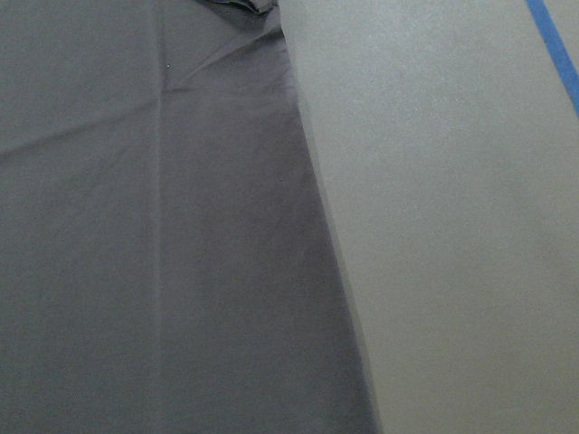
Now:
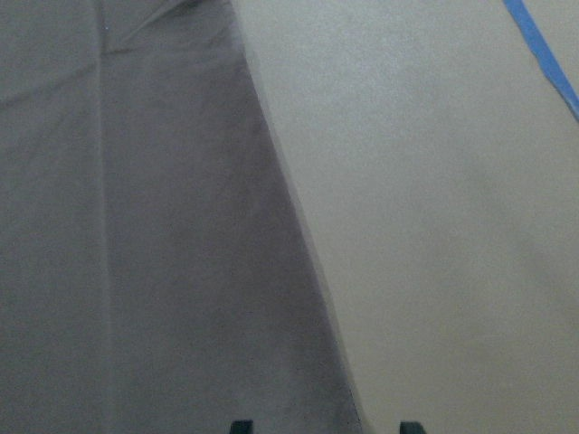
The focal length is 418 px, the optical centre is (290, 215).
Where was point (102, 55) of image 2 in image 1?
[163, 92]
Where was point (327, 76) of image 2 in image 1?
[376, 132]
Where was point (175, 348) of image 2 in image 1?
[218, 384]
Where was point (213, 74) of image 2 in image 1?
[267, 121]
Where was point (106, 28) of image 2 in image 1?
[167, 66]
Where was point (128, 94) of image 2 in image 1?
[186, 133]
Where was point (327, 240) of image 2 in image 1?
[366, 296]
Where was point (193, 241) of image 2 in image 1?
[239, 283]
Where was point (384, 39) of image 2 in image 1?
[435, 100]
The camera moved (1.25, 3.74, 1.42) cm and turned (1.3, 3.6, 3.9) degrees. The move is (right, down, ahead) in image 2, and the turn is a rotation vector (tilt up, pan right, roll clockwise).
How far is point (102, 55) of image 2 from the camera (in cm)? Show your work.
Match in image 1: (163, 92)
Lens distortion: small
Without the rotation = (163, 92) rotated by (-1.3, -3.6, -3.9) degrees = (127, 110)
Parallax in y = 110 - 55 = 55 px
Pixels from centre = 110 - 215 = -105 px
Depth = (focal length * move down - pixels from centre * move ahead) / parallax = (418 * 3.74 - (-105) * 1.42) / 55 = (1563.32 - (-149.1)) / 55 = 1712.42 / 55 = 31.1 cm
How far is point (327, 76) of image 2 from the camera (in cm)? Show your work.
Match in image 1: (376, 132)
Lens distortion: small
Without the rotation = (376, 132) rotated by (-1.3, -3.6, -3.9) degrees = (343, 138)
Parallax in y = 138 - 76 = 62 px
Pixels from centre = 138 - 215 = -77 px
Depth = (focal length * move down - pixels from centre * move ahead) / parallax = (418 * 3.74 - (-77) * 1.42) / 62 = (1563.32 - (-109.34)) / 62 = 1672.66 / 62 = 27.0 cm
